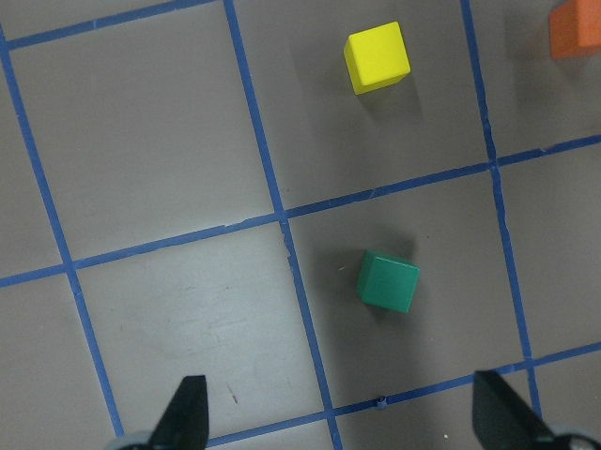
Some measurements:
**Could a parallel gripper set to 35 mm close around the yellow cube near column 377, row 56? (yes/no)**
No.

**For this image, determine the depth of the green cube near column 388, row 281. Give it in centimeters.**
44.3 cm.

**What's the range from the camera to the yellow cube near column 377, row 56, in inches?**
16.4 in.

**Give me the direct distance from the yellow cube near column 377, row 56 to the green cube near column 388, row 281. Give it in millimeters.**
221 mm.

